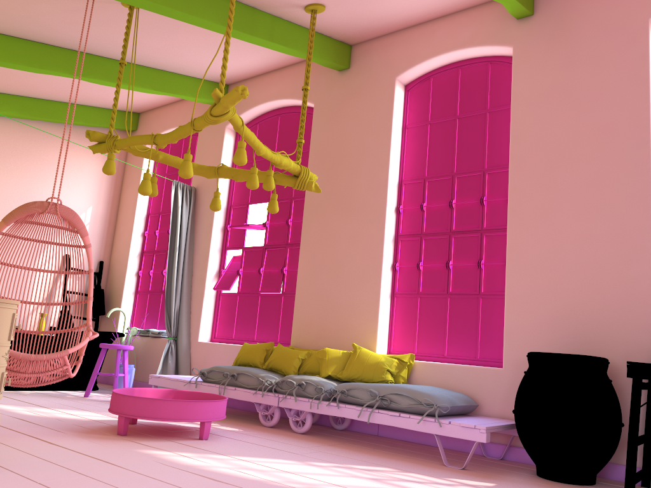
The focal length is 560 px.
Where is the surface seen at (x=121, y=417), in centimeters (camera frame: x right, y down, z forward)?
(-145, 119, 402)

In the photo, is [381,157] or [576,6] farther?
[381,157]

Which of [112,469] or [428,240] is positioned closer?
[112,469]

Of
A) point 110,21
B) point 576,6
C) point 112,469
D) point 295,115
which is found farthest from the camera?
point 295,115

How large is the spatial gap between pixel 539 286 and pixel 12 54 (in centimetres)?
526

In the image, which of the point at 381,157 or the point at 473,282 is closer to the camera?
the point at 473,282

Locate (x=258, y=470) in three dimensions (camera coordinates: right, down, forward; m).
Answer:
(-0.39, 1.28, 3.27)

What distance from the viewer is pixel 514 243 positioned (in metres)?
4.77

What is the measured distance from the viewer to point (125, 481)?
277 cm

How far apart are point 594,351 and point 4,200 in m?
7.09

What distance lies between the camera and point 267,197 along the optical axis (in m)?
7.02

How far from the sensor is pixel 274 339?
21.3ft

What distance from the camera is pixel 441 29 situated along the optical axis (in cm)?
565

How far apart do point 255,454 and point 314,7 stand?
12.7ft

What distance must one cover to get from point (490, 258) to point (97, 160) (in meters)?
6.09

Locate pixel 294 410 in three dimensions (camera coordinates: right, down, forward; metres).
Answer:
(-0.27, 1.40, 4.92)

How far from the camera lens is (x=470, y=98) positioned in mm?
5554

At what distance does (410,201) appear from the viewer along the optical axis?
5.73 m

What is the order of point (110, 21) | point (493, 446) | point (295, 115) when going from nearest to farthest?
point (493, 446)
point (110, 21)
point (295, 115)

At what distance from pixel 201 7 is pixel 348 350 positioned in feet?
11.1

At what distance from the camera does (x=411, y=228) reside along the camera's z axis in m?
5.66

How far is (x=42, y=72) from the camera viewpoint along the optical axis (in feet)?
18.6

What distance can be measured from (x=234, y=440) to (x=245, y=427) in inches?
29.0
